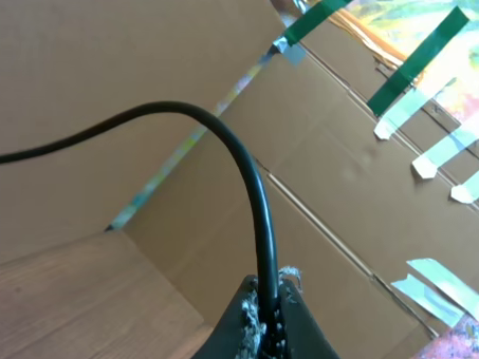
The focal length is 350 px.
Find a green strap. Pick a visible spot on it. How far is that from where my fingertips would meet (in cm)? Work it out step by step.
Where the fingertips would meet: at (269, 293), depth ≈ 9.5 cm
Green strap: at (435, 42), depth ≈ 85.5 cm
Ahead = object depth - fingertip depth = 85.5 - 9.5 = 76.0 cm
Right of the fingertips ≈ 40.8 cm
Down from the fingertips ≈ -35.7 cm
Straight-line distance = sqrt(ahead^2 + right^2 + down^2) = sqrt(76.0^2 + 40.8^2 + (-35.7)^2) = 93.4 cm
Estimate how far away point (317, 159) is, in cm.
92.5
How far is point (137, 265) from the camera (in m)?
0.976
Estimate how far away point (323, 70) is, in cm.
91.1
